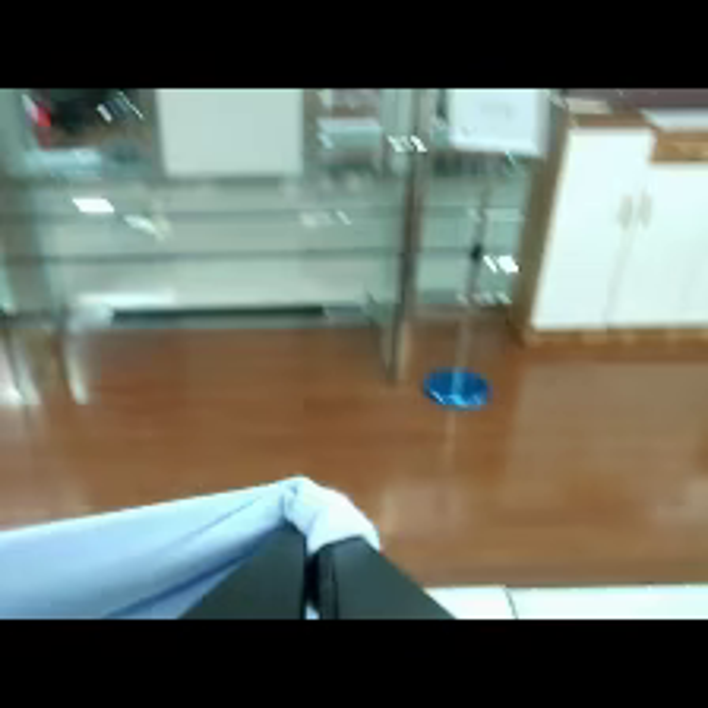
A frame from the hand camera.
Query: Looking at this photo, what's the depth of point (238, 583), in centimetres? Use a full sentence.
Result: The estimated depth of point (238, 583) from the camera is 14.6 cm.
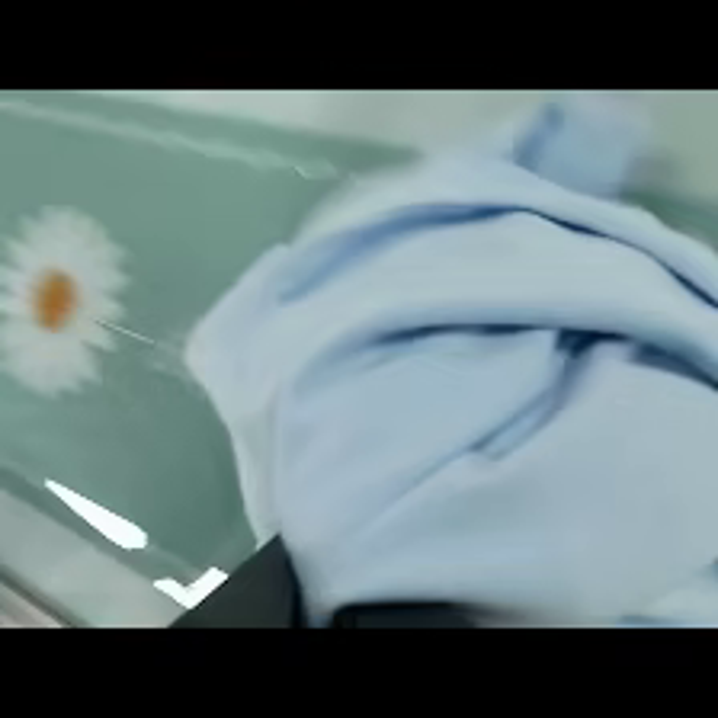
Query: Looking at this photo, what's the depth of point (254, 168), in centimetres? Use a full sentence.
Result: The estimated depth of point (254, 168) from the camera is 40.1 cm.
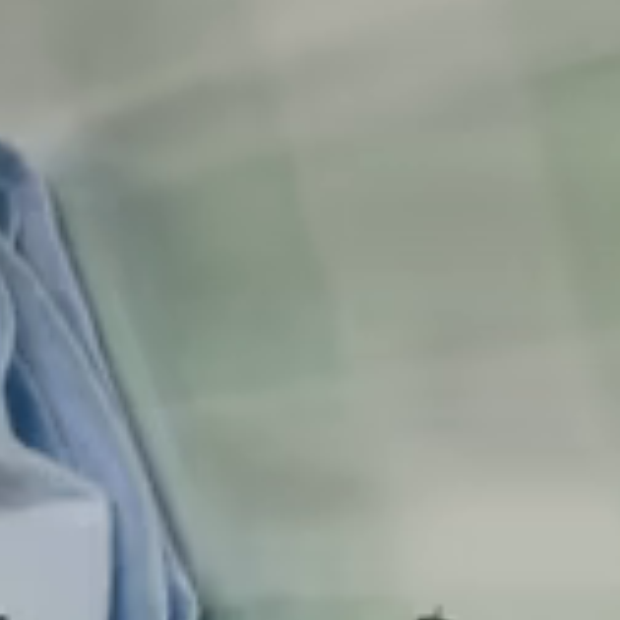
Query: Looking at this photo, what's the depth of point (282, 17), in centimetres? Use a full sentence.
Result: The estimated depth of point (282, 17) from the camera is 18.9 cm.
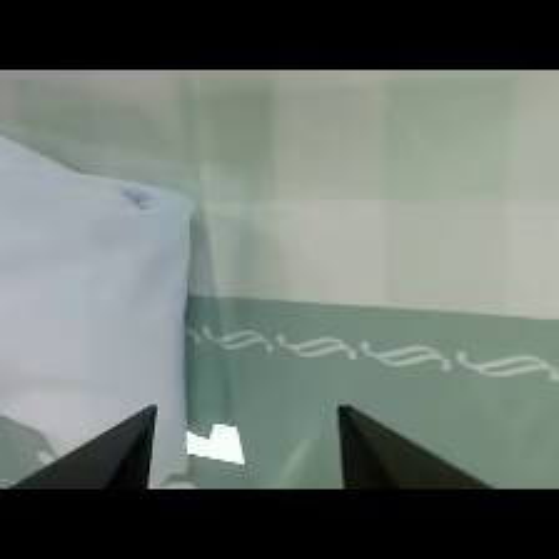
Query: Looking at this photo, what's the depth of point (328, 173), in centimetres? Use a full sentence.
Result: The estimated depth of point (328, 173) from the camera is 20.4 cm.
